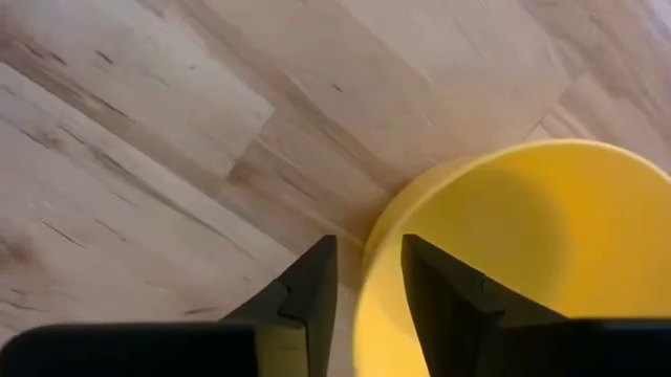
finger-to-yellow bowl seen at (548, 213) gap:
3.5 inches
